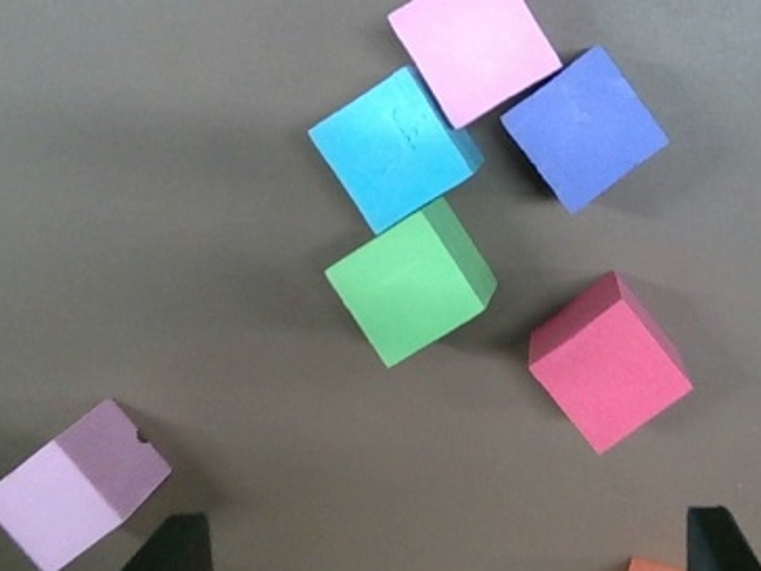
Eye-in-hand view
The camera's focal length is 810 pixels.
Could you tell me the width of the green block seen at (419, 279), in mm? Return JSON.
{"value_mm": 73}
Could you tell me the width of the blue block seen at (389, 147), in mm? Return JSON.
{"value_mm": 60}
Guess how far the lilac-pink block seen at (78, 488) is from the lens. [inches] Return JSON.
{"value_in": 17.4}
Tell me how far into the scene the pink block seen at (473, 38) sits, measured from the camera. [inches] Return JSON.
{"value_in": 15.0}
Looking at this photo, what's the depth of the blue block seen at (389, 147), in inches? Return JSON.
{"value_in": 15.6}
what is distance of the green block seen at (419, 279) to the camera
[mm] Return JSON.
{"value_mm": 405}
